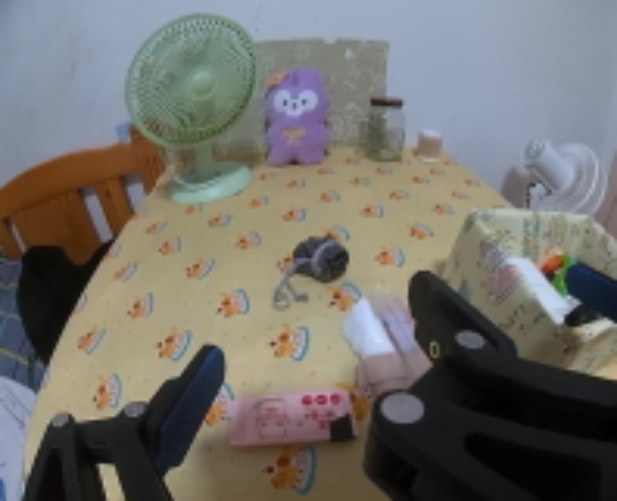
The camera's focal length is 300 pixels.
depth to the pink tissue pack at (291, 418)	191 mm.
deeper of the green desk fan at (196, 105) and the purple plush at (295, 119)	The purple plush.
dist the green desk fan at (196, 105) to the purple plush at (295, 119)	243 mm.
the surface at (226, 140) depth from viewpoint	677 mm.
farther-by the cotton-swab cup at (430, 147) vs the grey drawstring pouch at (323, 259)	302 mm.
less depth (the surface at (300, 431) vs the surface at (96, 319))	The surface at (300, 431).
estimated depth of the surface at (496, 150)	738 mm.
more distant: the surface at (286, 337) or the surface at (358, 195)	The surface at (358, 195).
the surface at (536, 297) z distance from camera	150 mm.
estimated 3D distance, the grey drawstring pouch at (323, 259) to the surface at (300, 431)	170 mm.
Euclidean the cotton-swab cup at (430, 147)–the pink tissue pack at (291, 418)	615 mm.
